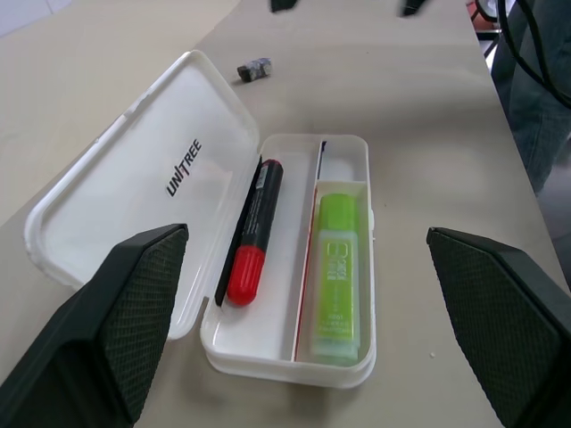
[request] Need depth of the point at (338,268) from the camera.
[reply] 19.9 centimetres
[request] Estimate the distance from the camera to the red marker at (254,232).
[reply] 21.9 centimetres
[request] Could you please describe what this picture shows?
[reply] An open white case holding stationery items sits on a pale tabletop, with dark gripper fingers on either side and part of a person in jeans in the background.
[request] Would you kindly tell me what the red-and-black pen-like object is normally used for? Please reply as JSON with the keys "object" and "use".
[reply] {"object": "marker", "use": "writing or drawing"}
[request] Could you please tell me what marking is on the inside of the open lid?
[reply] The word "UNITREE" is printed on it in dark letters.
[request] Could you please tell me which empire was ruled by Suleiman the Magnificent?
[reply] The Ottoman Empire
